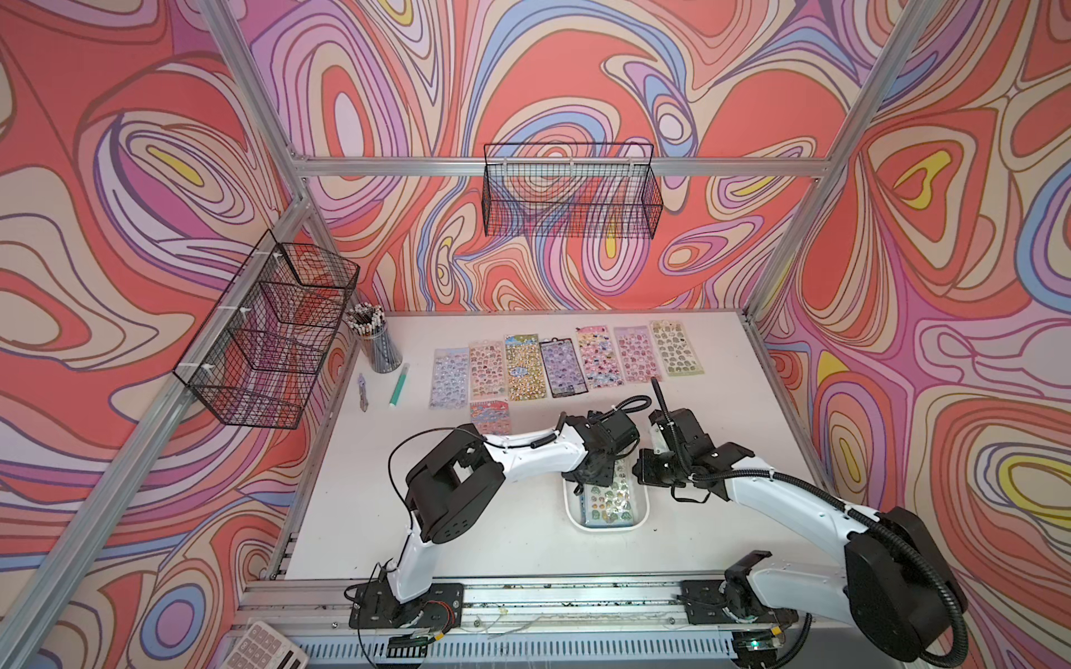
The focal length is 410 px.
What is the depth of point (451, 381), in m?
1.07
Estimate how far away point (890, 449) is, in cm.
77.6
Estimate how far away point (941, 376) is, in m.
0.68
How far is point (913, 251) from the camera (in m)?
0.72
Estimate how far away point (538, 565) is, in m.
0.80
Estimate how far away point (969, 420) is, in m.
0.63
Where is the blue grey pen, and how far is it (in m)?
(361, 382), 1.057 m
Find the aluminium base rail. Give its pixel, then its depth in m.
(844, 621), 0.500 m
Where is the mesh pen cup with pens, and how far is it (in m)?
(365, 320), 0.994 m
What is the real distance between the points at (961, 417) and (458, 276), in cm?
109.0
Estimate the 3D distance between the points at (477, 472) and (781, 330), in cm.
100.2
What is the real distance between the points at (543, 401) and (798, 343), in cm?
67.4
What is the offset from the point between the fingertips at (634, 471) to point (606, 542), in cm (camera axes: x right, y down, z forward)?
-6.9, 12.9, -5.1
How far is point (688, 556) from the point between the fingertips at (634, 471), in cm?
18.6
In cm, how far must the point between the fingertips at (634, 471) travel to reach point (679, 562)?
18.8
